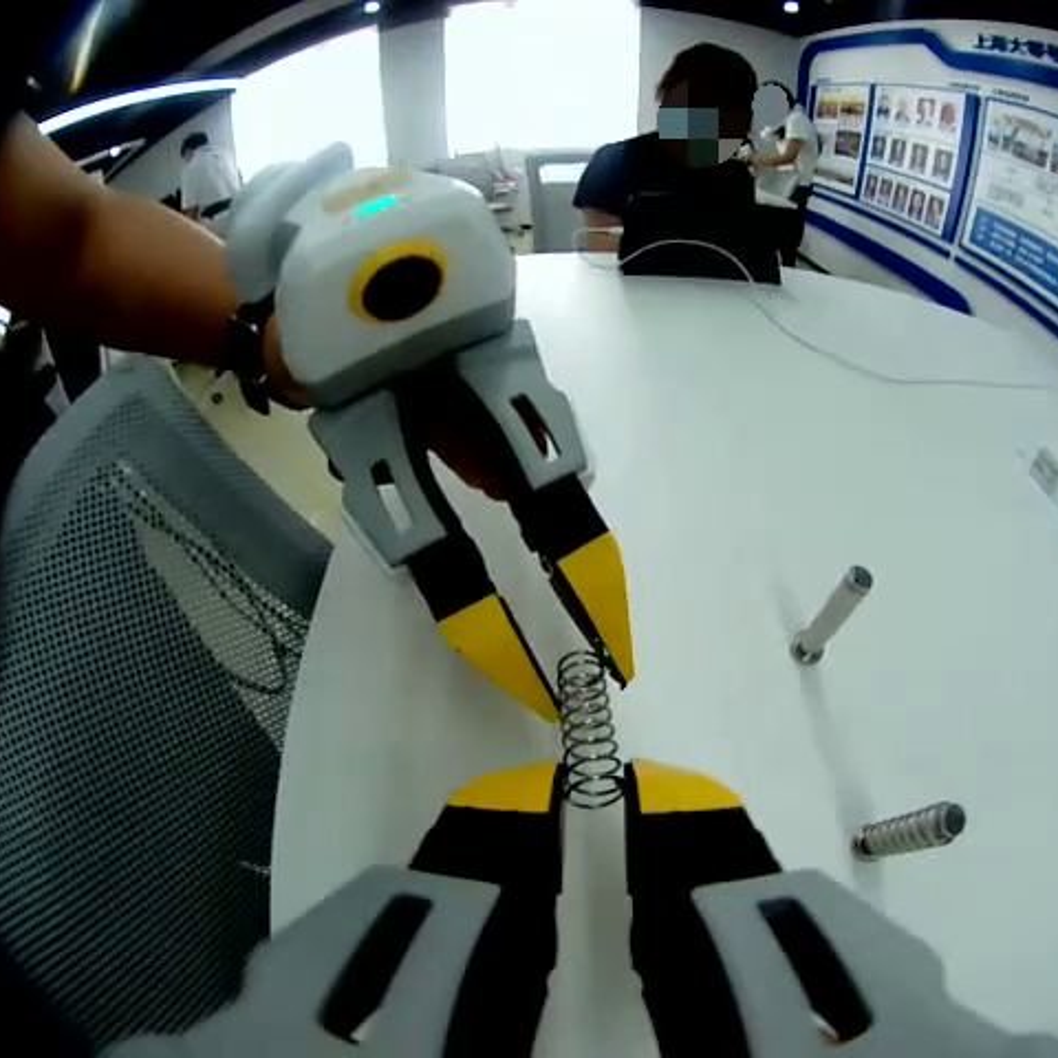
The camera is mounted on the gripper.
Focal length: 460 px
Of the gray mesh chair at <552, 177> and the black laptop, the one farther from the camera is the gray mesh chair.
